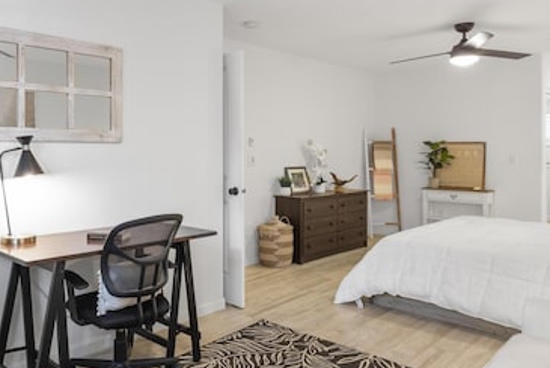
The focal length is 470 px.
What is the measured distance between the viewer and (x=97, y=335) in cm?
296

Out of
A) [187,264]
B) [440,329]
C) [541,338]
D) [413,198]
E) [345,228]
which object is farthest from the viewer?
[413,198]

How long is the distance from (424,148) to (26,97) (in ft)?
18.9

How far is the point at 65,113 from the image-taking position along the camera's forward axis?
2664mm

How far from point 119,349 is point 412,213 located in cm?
542

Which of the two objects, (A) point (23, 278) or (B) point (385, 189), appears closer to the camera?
(A) point (23, 278)

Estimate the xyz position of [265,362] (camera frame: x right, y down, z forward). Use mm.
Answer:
(-73, 1080, 2935)

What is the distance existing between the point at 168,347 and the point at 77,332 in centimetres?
59

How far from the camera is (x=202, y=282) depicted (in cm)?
365

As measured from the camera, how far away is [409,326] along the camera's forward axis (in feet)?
12.2

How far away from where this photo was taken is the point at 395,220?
7.24 meters

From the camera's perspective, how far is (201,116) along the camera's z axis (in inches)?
140

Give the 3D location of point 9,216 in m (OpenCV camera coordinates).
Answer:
(-1.49, 0.19, 2.43)

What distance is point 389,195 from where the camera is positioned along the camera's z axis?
710cm

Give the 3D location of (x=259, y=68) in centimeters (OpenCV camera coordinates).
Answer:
(-19, -132, 533)

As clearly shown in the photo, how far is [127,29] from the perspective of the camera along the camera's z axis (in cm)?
298

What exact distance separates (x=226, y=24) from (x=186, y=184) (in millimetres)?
1747

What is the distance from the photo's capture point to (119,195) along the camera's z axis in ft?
9.88

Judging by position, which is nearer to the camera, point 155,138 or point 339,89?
point 155,138

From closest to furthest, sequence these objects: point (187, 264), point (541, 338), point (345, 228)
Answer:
point (541, 338)
point (187, 264)
point (345, 228)

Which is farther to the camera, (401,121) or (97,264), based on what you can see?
(401,121)

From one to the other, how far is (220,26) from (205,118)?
761mm

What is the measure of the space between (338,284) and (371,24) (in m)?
2.46
